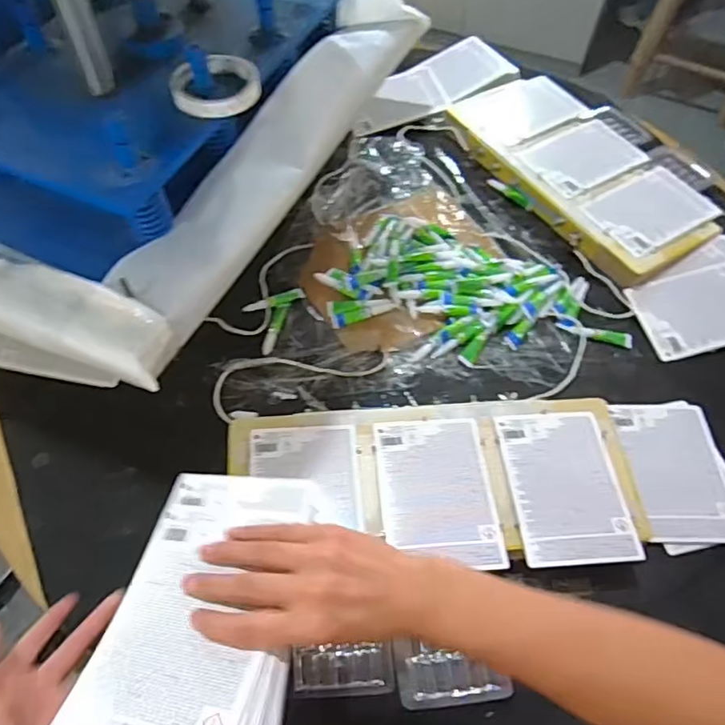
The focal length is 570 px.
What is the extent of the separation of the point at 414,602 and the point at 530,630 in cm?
7.5

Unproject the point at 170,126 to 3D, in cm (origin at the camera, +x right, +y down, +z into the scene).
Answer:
(-20.1, -24.2, 61.3)

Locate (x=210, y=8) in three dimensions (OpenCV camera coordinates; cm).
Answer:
(-19.3, -43.7, 75.0)

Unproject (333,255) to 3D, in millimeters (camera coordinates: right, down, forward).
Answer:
(-43, -145, 820)

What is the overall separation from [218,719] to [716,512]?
57.3 centimetres

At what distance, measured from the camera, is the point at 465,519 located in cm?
57.6

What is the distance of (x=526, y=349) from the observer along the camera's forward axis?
75.3 centimetres

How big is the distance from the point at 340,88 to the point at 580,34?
213.3cm

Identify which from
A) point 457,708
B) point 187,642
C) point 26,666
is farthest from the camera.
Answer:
point 457,708

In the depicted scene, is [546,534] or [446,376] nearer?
[546,534]

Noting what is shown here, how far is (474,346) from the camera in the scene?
73.8 cm

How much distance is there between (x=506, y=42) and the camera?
101.52 inches

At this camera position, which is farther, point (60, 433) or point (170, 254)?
point (60, 433)

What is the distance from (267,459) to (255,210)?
272 millimetres

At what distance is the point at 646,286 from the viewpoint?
799 millimetres

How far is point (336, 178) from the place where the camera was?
925mm

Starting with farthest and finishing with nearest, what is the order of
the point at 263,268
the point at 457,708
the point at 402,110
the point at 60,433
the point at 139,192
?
the point at 402,110 > the point at 263,268 > the point at 60,433 > the point at 139,192 > the point at 457,708

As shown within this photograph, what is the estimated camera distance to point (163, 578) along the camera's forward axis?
36.6 cm

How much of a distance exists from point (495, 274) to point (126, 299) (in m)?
0.463

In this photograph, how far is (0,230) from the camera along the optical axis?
2.071ft

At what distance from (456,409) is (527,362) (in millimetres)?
150

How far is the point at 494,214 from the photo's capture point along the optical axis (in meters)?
0.908

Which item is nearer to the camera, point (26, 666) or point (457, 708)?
point (26, 666)
